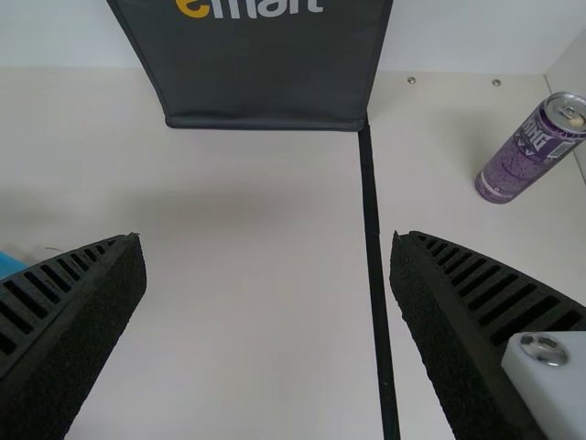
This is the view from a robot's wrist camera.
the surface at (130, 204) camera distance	48 centimetres
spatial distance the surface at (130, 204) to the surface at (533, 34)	64 centimetres
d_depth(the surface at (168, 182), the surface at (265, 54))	7 centimetres
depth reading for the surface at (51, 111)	55 centimetres
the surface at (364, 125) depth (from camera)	55 centimetres
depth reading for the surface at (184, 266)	45 centimetres
